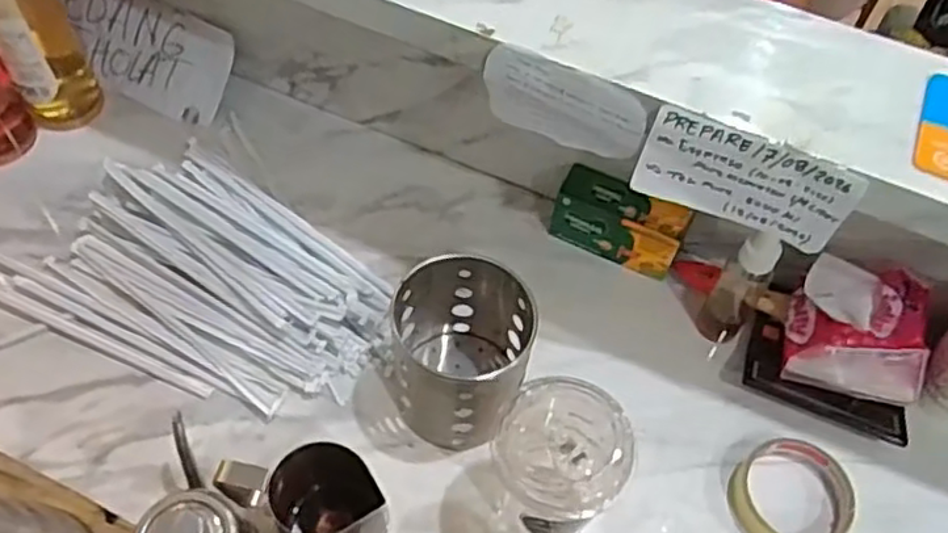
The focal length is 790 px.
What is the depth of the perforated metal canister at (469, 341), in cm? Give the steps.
Edge pixels: (459, 254), (459, 451)
Real span ≈ 15.0 cm
Span in pixels = 451 − 254 = 197 px
Depth = focal length × real span / span in pixels = 790 × 15.0 / 197 = 60.2 cm
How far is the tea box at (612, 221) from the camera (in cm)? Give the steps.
Edge pixels: (556, 195), (680, 248)
Real span ≈ 11.9 cm
Span in pixels = √((680 − 556)² + (248 − 195)²) = 135 px
Depth = focal length × real span / span in pixels = 790 × 11.9 / 135 = 69.6 cm
